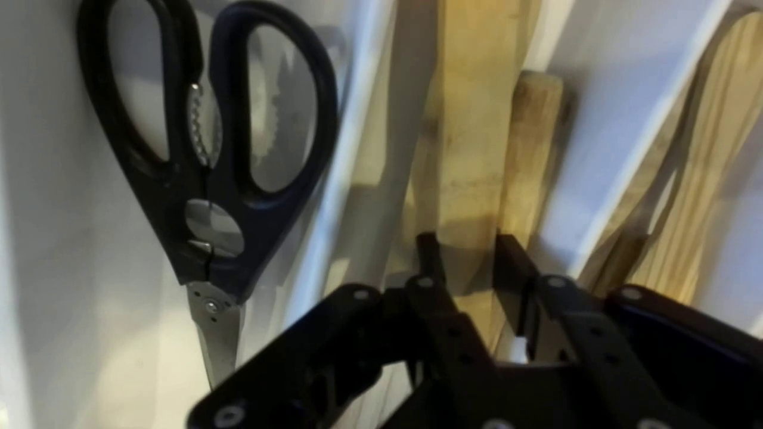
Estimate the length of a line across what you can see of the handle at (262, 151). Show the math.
Actual size ≈ 3.7 cm
Endpoints: (219, 151), (331, 153)
Size in pixels = √((331 - 219)² + (153 - 151)²) = 112 px
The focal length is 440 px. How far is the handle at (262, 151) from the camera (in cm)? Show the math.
Distance from the camera = focal length × actual size / size in pixels = 440 × 3.7 / 112 = 14.5 cm
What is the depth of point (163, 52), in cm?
12.8
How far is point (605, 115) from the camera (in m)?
0.150
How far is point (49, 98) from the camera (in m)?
0.130
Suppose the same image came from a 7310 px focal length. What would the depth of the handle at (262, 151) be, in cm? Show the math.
Distance from the camera = focal length × actual size / size in pixels = 7310 × 3.7 / 112 = 241.5 cm
